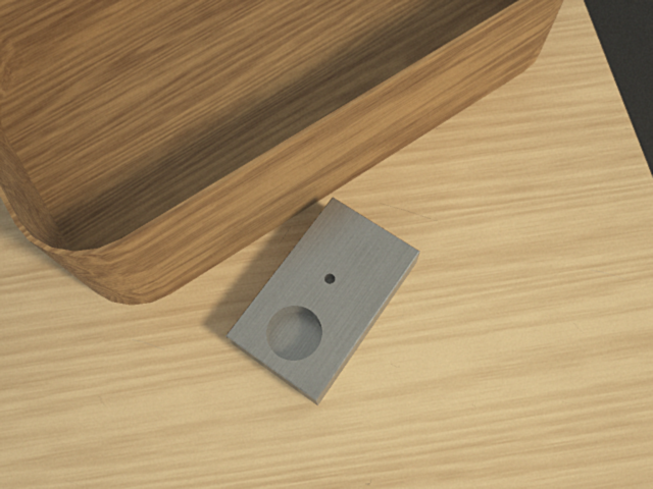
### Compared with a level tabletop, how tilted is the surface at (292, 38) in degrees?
0

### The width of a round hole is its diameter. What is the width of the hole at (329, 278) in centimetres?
0.4

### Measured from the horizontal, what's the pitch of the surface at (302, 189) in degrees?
90

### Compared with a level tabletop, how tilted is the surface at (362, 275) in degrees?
0

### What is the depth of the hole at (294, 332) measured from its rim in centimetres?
1.0

